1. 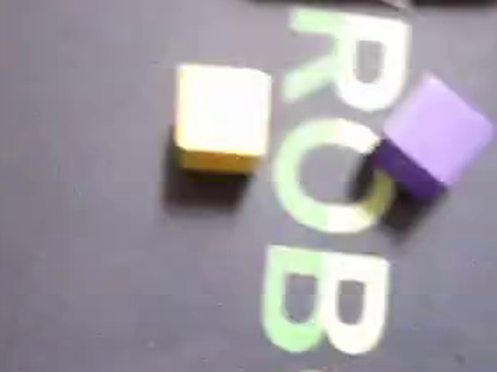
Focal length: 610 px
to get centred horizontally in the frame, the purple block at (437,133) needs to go left.
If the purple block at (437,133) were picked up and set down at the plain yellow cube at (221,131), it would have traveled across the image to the left.
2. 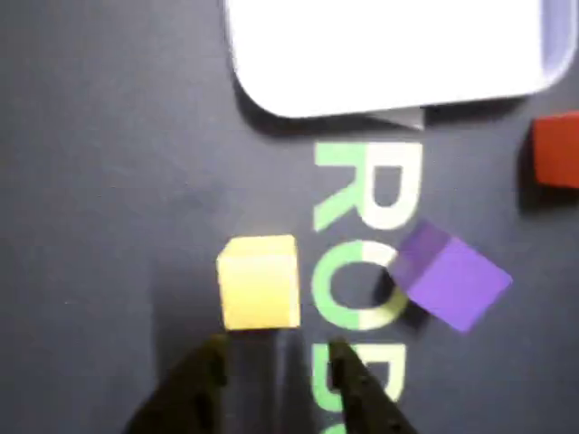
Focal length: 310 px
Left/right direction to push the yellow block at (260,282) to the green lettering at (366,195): right.
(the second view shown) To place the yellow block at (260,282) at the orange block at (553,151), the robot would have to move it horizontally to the right in the image.
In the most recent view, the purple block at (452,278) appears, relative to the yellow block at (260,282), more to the right.
